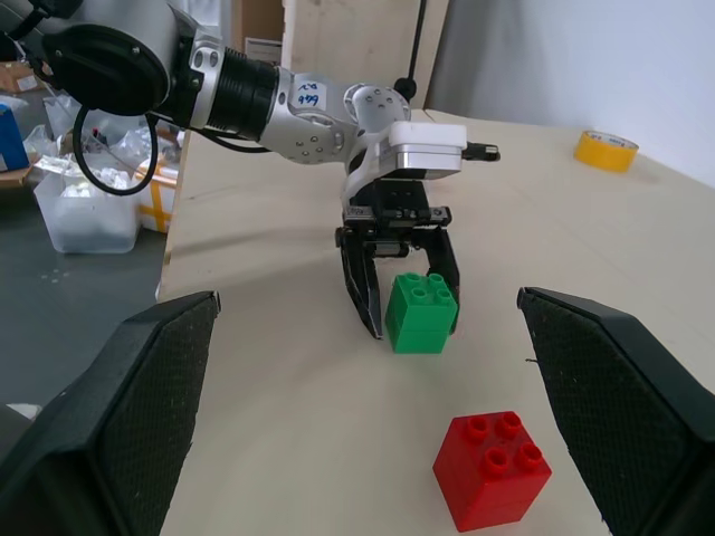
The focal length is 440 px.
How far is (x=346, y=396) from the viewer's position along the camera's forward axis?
247 mm

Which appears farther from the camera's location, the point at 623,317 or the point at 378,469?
the point at 378,469

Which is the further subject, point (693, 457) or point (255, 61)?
point (255, 61)

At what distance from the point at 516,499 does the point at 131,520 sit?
0.17 meters

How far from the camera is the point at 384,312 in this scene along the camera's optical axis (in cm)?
31.2

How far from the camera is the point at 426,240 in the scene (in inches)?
12.28

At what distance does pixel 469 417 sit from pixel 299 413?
0.09 m

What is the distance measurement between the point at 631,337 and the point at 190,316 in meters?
0.08

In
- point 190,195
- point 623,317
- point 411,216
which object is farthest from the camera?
point 190,195

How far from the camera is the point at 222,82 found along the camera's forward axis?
29.1 cm

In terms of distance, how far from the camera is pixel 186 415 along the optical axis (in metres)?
0.08

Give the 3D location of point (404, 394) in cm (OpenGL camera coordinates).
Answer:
(3.1, -7.3, -25.4)

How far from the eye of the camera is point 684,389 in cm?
6.2

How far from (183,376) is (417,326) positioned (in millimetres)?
198

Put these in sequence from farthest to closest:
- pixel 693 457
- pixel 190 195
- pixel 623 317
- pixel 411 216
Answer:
pixel 190 195, pixel 411 216, pixel 623 317, pixel 693 457

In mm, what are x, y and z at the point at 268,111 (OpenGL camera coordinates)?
(-57, 108, -304)

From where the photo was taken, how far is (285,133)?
1.031ft

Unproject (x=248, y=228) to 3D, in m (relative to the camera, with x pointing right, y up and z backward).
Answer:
(-0.090, 0.035, -0.391)

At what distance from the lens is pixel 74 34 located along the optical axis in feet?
0.77

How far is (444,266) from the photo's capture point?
302 mm

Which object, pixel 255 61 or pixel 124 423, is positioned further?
pixel 255 61

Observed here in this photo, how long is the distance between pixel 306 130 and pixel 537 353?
255 millimetres
